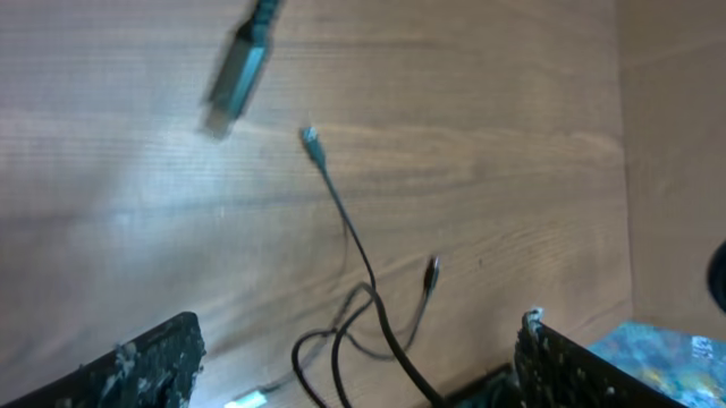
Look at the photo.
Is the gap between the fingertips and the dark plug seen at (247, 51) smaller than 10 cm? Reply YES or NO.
NO
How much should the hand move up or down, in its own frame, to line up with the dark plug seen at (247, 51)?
up 4.9 cm
